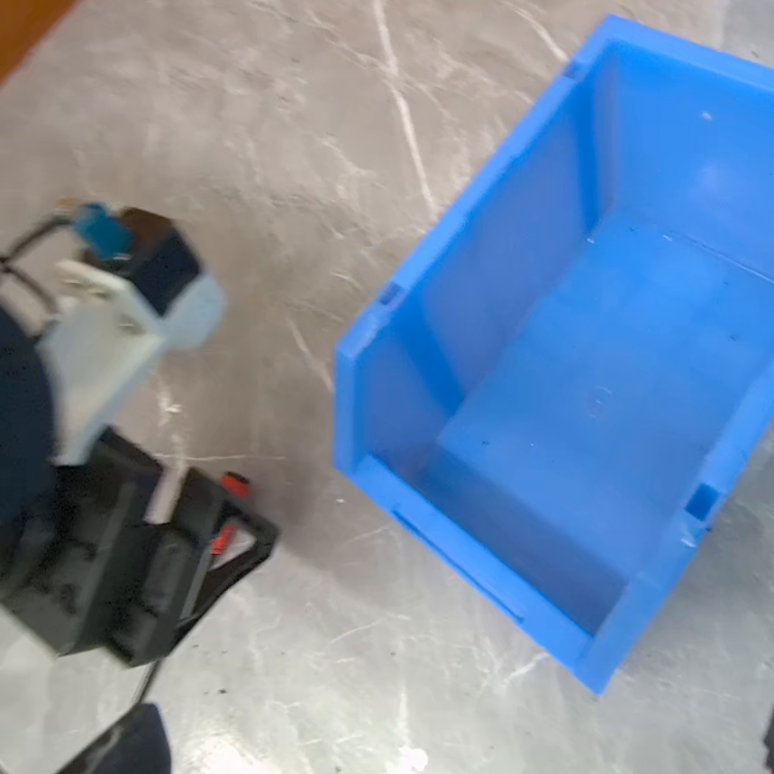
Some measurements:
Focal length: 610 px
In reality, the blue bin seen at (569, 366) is 14.9 cm wide.
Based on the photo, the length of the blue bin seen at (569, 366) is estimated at 24.1 cm.
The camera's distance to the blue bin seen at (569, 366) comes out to 34.1 cm.
